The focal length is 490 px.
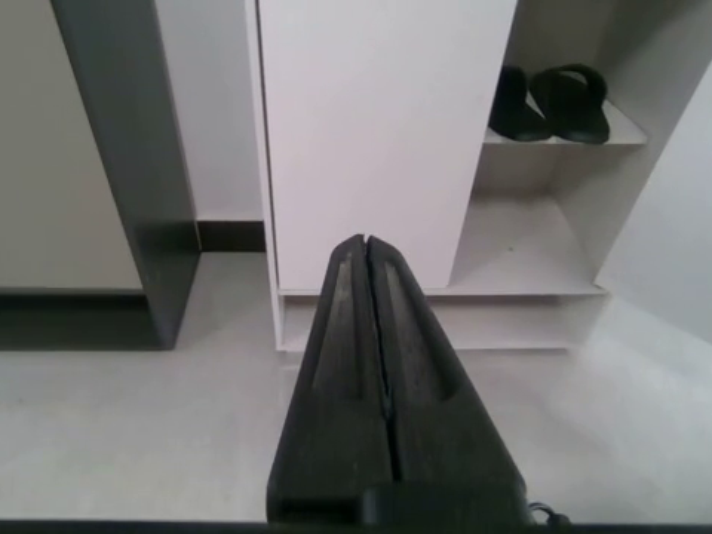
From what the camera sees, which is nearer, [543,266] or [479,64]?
[479,64]

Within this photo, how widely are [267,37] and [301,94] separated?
66 mm

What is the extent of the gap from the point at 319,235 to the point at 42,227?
0.366m

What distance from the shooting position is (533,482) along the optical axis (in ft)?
2.201

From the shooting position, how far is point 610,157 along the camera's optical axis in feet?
2.422

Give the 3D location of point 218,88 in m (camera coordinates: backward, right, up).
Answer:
(-0.786, -0.228, 0.295)

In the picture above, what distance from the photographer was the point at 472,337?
0.803 meters

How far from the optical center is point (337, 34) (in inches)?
18.98

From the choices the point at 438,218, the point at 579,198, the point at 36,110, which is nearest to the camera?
the point at 36,110

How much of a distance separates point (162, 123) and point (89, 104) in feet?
0.796

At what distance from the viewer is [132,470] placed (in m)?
0.642

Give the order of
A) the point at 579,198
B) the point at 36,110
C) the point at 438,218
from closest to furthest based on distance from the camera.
the point at 36,110 → the point at 438,218 → the point at 579,198

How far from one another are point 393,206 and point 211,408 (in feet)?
1.345

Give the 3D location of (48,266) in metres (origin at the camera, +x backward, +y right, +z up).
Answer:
(-0.649, -0.433, 0.001)

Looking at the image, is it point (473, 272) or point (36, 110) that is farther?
point (473, 272)

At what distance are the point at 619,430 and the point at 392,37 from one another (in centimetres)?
65.4

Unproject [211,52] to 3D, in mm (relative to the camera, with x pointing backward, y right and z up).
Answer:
(-750, -229, 338)

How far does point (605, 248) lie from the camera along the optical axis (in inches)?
28.47

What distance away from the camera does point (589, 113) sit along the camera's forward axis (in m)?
0.660

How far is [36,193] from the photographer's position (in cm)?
57.4

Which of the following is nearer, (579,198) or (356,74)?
(356,74)

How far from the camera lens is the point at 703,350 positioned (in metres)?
0.869

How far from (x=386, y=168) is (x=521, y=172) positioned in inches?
16.89
